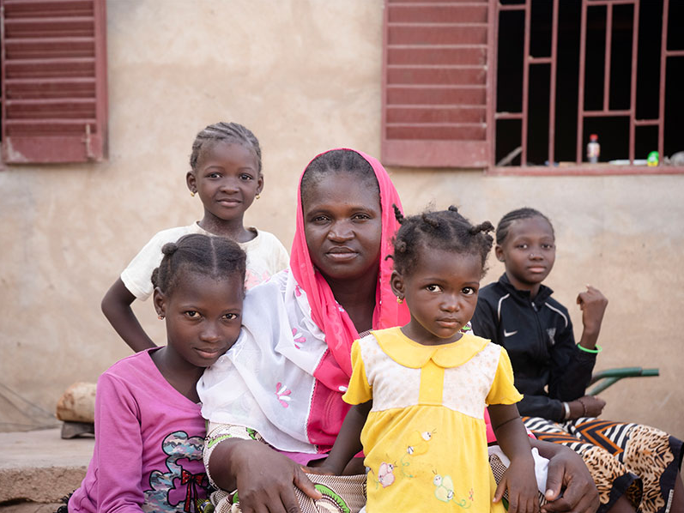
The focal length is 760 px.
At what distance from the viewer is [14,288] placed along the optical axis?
548 cm

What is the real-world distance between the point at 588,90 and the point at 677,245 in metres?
4.59

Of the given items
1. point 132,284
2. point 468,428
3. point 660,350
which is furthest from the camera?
point 660,350

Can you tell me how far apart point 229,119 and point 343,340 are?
3361 mm

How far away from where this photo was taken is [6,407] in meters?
5.51

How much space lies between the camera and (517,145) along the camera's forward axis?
1035 centimetres

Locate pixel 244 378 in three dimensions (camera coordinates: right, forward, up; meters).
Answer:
(-0.31, 2.41, -0.39)

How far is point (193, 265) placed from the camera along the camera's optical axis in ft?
8.02

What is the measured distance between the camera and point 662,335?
5290 millimetres

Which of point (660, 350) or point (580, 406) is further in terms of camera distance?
point (660, 350)

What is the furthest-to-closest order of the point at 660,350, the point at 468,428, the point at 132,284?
1. the point at 660,350
2. the point at 132,284
3. the point at 468,428

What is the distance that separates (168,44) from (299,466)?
4.01m

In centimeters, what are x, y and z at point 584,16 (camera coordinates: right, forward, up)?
(163, 512, 161)

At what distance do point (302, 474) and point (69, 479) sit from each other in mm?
1789

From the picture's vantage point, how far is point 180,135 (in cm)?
548

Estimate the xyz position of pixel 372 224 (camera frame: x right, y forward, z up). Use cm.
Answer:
(10, 250, 11)

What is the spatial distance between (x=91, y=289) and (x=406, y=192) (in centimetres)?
236

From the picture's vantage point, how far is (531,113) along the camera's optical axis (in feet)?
33.6

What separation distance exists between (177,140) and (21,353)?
6.23 feet

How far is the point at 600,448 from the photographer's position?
2.98 metres

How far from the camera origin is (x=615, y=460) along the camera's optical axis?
2921 mm

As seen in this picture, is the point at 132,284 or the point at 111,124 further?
the point at 111,124
